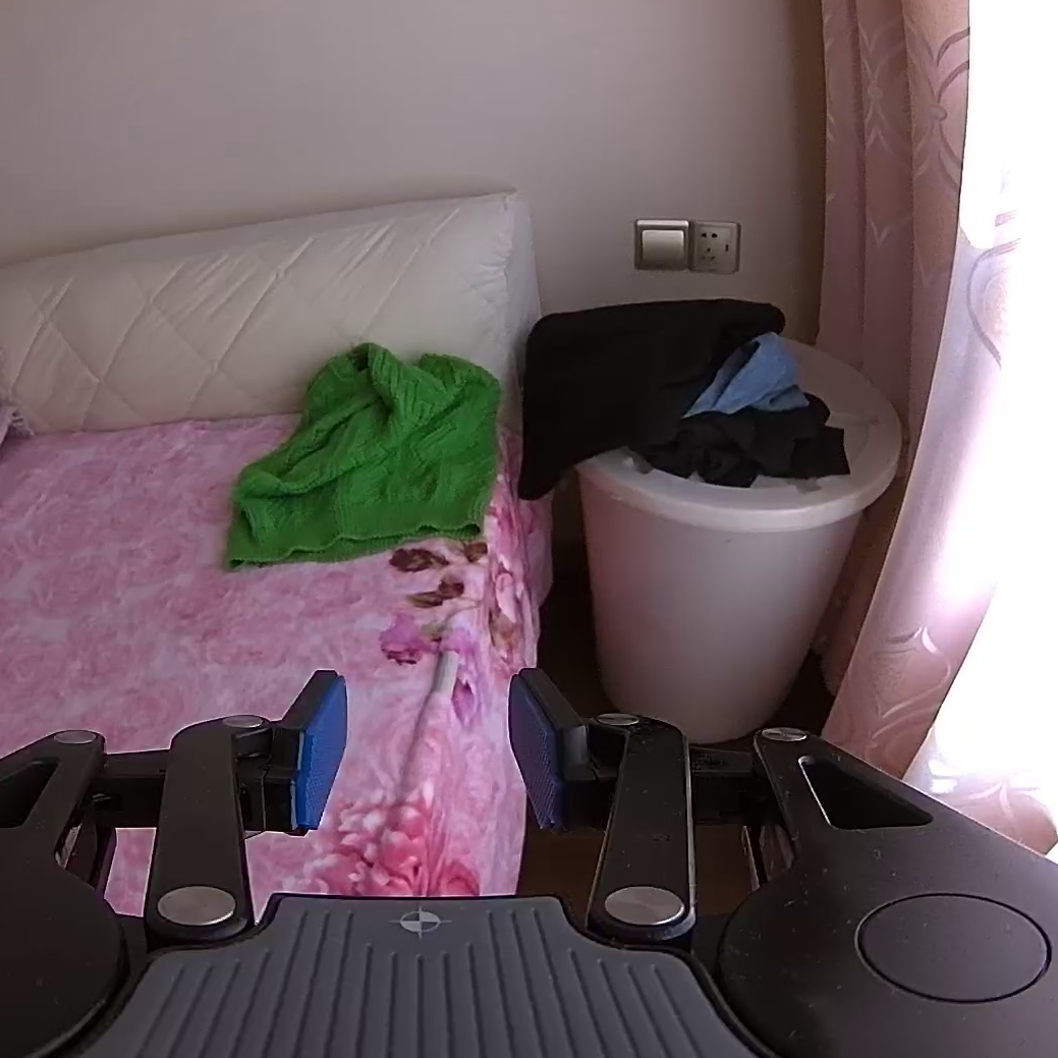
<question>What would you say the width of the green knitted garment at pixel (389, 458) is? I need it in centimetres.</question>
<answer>30.3 cm</answer>
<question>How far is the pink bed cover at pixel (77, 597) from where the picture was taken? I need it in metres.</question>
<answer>0.886 m</answer>
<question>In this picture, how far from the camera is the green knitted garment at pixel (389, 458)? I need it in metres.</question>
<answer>0.934 m</answer>
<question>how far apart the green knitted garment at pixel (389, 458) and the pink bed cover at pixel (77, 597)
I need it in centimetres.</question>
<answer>42.9 cm</answer>
